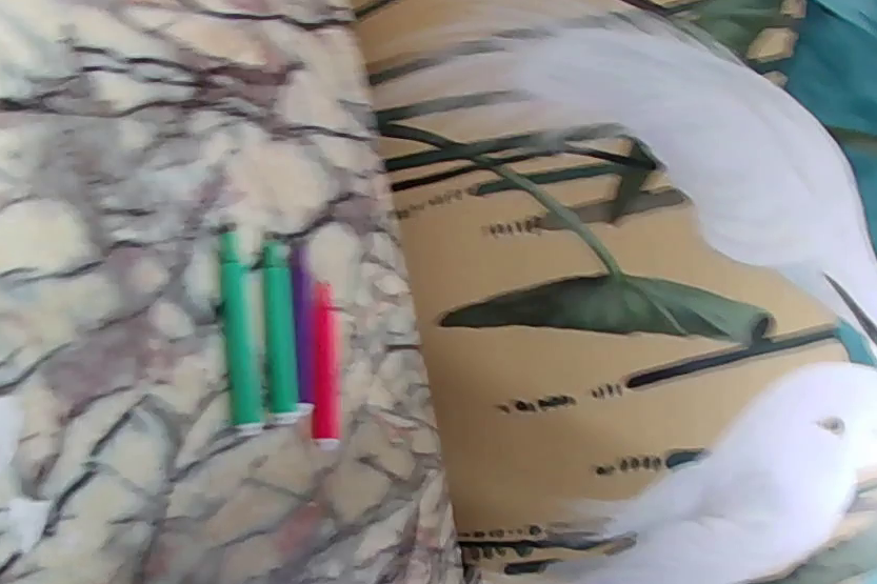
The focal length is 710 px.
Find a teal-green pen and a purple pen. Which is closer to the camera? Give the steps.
Teal-green pen: pixel (246, 386), depth ≈ 39.0 cm
Purple pen: pixel (302, 301), depth ≈ 46.1 cm
Comparison: 39.0 < 46.1
Answer: teal-green pen
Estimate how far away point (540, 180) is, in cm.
69.0
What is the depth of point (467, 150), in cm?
70.6
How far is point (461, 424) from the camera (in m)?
0.780
